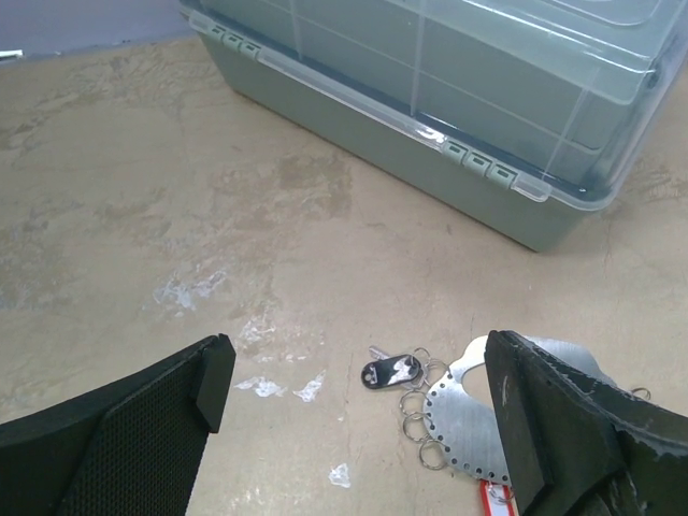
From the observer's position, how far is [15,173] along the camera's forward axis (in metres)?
0.51

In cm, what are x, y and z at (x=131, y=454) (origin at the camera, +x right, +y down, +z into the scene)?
(-3.9, 3.6, 8.8)

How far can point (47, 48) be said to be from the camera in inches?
23.87

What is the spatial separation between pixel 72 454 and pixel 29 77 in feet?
2.13

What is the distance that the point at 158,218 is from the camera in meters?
0.47

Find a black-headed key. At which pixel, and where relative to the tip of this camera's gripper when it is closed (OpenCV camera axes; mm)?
[392,373], offset (35, 69, 228)

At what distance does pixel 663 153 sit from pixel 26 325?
2.079 feet

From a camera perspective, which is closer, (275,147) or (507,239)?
(507,239)

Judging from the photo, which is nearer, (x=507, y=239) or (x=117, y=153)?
(x=507, y=239)

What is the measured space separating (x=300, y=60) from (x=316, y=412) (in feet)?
0.94

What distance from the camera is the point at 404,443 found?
354 mm

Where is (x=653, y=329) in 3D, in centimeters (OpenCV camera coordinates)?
(26.5, 6.1, 37.0)

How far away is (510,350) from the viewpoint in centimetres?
12.3

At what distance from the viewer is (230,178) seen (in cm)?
48.3

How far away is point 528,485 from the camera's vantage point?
0.10 meters

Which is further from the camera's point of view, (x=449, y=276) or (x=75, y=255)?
(x=75, y=255)

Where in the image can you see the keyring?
(458, 430)

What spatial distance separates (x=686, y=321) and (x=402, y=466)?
0.27 metres

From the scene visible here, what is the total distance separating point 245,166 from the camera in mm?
488
